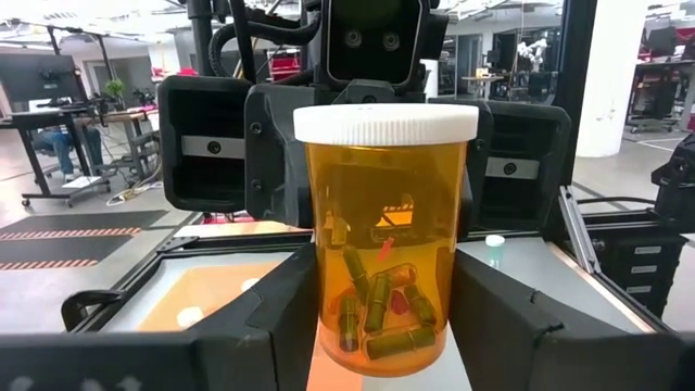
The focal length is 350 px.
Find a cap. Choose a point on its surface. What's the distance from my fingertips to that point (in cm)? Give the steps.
Where the fingertips would meet: pixel (383, 260), depth ≈ 11.0 cm
Cap: pixel (404, 124), depth ≈ 7.0 cm
Ahead = object depth - fingertip depth = 7.0 - 11.0 = -4.0 cm
Right of the fingertips ≈ 0.1 cm
Down from the fingertips ≈ -3.4 cm
Total distance = √(ahead² + right² + down²) = √((-4.0)² + 0.1² + (-3.4)²) = 5.3 cm
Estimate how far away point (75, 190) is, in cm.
361.8
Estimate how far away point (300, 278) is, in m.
0.080
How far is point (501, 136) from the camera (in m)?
0.166
